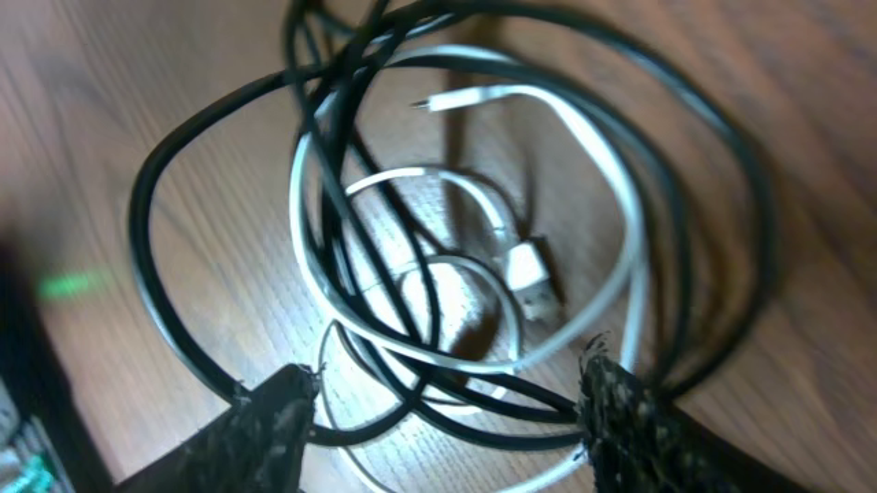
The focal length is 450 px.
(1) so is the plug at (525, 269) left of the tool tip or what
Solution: Nope
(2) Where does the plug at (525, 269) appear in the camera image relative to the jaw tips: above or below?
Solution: Above
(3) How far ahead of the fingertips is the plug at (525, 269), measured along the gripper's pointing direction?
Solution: 6.8 centimetres
